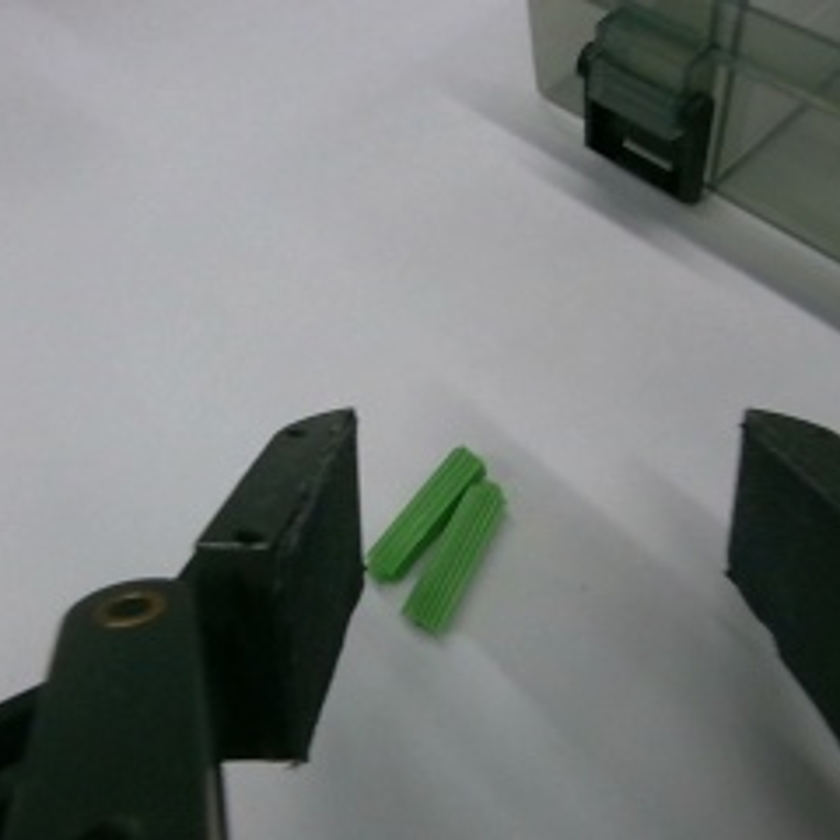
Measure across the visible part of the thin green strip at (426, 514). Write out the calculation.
Physical span: about 2.5 cm
Edge pixels: (377, 575), (475, 456)
Span in the image = sqrt((475 - 377)^2 + (575 - 456)^2) = 154 px
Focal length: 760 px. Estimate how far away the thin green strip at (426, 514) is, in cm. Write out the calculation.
Depth = focal length * physical span / span in the image = 760 * 2.5 / 154 = 12.3 cm
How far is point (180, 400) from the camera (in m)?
0.146
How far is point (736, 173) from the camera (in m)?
0.140
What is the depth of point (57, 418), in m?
0.148
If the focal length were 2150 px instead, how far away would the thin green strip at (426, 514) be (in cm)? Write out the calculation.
Depth = focal length * physical span / span in the image = 2150 * 2.5 / 154 = 34.9 cm
